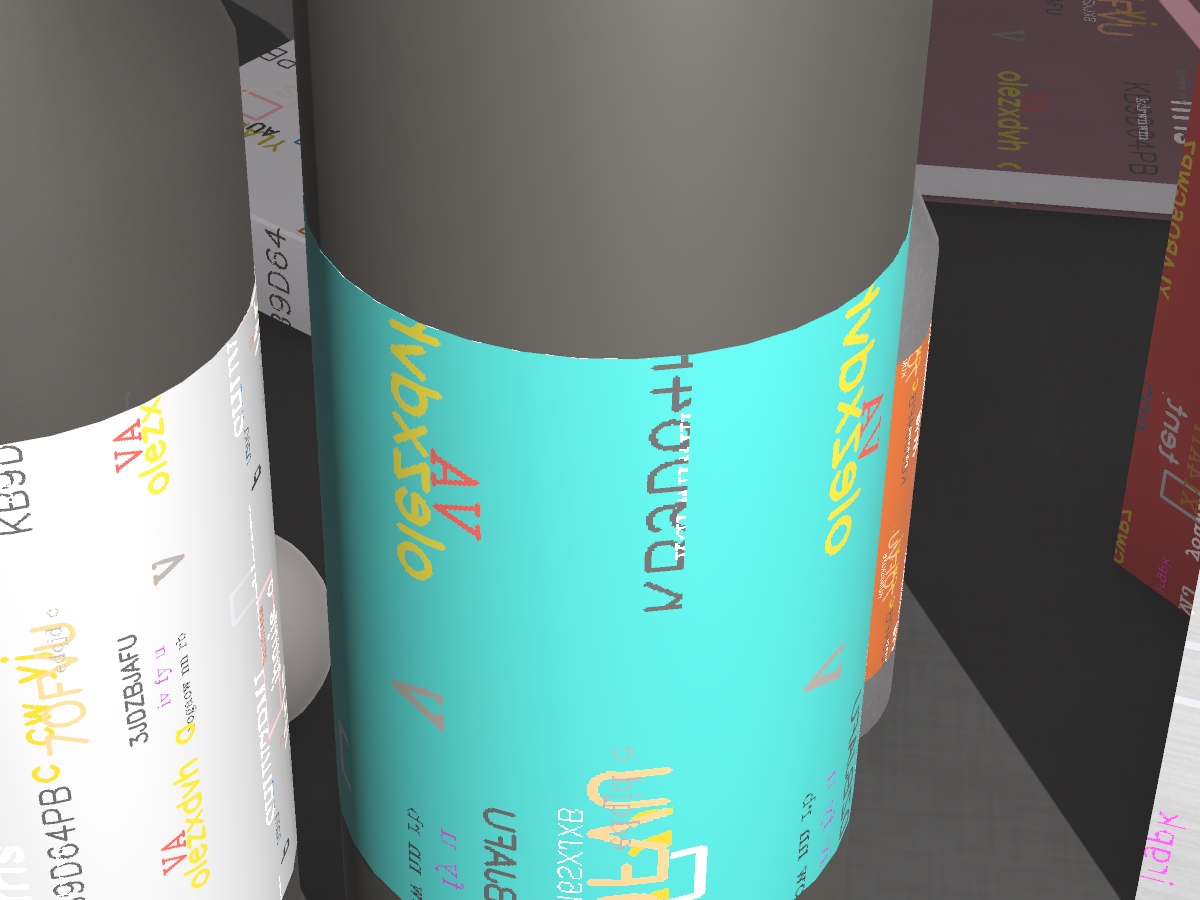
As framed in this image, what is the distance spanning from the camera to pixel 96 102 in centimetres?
31.7

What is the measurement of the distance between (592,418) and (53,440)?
0.071 metres

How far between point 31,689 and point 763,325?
0.112m

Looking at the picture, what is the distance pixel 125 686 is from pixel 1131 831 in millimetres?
214

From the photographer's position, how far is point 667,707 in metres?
0.379

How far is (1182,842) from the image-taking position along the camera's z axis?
460 millimetres

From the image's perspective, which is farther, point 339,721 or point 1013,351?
point 1013,351

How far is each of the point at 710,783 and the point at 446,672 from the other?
44mm

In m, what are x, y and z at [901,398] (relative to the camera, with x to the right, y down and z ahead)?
(0.054, -0.009, 0.465)

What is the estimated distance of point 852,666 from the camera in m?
0.406

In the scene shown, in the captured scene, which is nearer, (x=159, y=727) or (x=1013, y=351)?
(x=159, y=727)

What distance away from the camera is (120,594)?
1.161ft

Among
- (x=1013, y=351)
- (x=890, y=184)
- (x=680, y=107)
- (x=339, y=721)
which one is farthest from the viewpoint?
(x=1013, y=351)

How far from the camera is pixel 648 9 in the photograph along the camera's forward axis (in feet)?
1.023

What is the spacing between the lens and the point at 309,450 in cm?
58.6

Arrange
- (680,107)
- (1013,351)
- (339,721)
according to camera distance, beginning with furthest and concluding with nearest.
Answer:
(1013,351) > (339,721) > (680,107)

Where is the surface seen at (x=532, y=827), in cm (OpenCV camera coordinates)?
(-1.0, 5.7, 39.4)

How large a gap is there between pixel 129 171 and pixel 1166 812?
23.1cm

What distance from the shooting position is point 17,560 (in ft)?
1.127

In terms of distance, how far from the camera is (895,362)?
1.254ft

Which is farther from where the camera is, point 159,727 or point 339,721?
point 339,721

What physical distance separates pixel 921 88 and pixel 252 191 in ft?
0.979

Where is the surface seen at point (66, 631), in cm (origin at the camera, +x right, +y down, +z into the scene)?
(-7.3, 2.5, 35.3)
